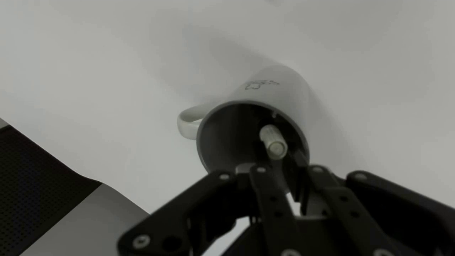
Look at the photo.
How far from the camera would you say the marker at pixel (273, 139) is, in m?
0.165 m
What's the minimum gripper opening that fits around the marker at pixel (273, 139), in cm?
1.4 cm
